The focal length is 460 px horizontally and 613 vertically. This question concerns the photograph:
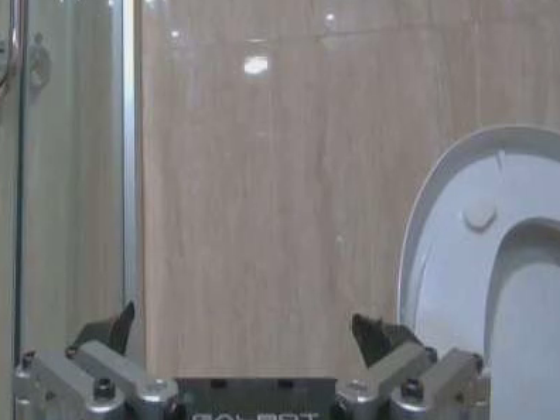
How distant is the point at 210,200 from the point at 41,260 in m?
0.391

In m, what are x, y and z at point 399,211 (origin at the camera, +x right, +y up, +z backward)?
(0.214, -0.001, -0.878)

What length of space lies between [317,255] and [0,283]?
54.9 centimetres

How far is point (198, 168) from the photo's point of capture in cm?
89.5

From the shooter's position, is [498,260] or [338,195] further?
[338,195]

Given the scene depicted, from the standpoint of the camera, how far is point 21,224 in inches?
19.16

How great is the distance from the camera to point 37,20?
54.0 centimetres

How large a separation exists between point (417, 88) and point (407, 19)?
0.348ft

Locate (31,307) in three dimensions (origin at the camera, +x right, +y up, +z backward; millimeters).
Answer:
(-286, -85, -500)

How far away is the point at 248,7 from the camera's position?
3.021 feet

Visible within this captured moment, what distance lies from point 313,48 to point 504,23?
0.360 m

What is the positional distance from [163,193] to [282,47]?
322 millimetres

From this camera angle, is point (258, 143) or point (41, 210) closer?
point (41, 210)

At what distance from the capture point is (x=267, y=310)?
85.5 centimetres

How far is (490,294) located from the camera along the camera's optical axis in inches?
23.81

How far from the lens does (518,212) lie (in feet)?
2.022

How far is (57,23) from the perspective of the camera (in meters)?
0.602

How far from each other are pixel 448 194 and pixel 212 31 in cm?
52.3

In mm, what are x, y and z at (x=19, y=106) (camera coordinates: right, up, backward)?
(-306, 90, -500)

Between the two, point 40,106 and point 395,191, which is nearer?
point 40,106

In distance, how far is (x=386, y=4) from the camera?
919 mm
